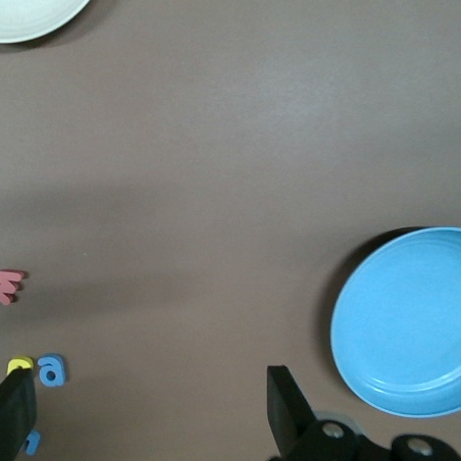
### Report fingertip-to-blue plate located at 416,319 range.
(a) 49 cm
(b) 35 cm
(b)

